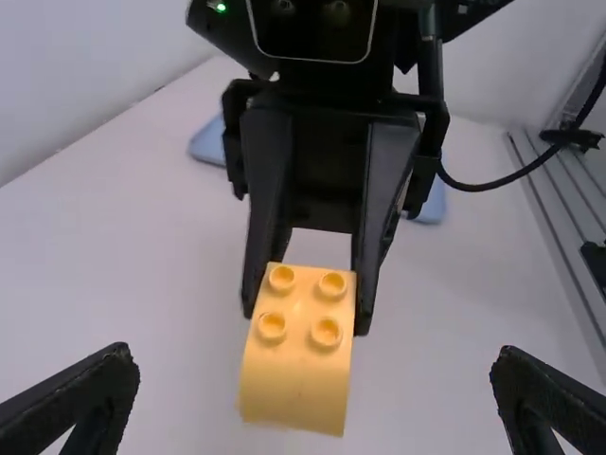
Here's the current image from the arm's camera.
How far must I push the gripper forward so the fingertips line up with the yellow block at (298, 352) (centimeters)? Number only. 0.9
